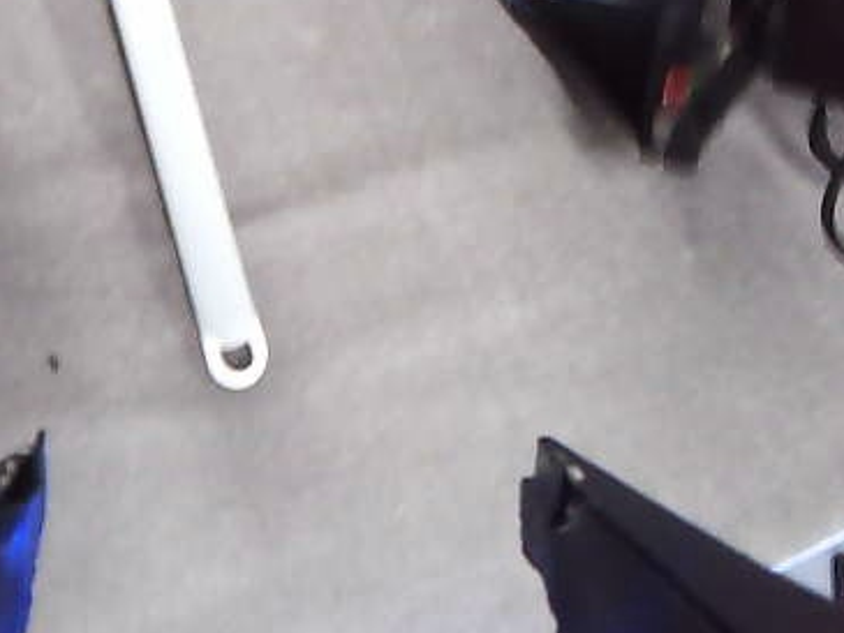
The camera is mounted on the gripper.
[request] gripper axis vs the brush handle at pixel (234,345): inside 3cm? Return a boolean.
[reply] False
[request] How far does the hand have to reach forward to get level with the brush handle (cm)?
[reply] The brush handle lies ahead of the gripper tips, along the gripper axis, by 19.6cm.
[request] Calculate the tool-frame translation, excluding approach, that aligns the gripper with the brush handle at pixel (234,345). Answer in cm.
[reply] The sideways and vertical offset from the gripper's axis to the brush handle at pixel (234,345) is 1.8cm to the left and 7.2cm down.
